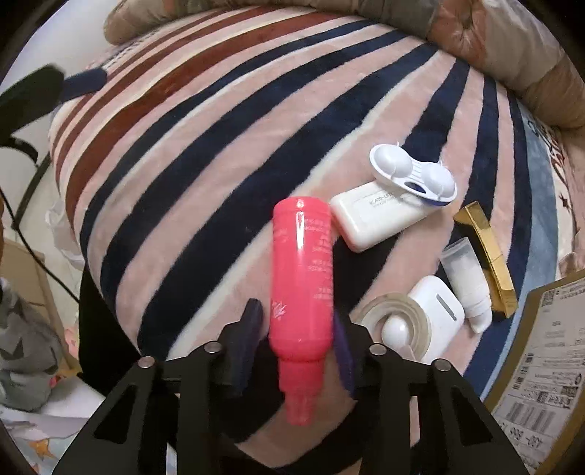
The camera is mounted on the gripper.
Under 9.6 centimetres from the camera, the surface at (204, 245)? (yes/no)
no
From the camera's point of view, is the surface at (315, 287) or the surface at (373, 278) farther away? Reply in plain English.
The more distant is the surface at (373, 278).
Which is closer: the surface at (227, 98), the surface at (244, 209)? Reply in plain English.
The nearer one is the surface at (244, 209).
i need the depth for the surface at (202, 251)
Give it in centimetres. Reply in plain English.
That's 13.3 centimetres.
Would you say the surface at (177, 129) sits under 9 centimetres away from the camera? (yes/no)
no
Between the surface at (315, 287) and the surface at (202, 251), how far is it, in centimetres? Reply in plain English.
Just about 7.6 centimetres.
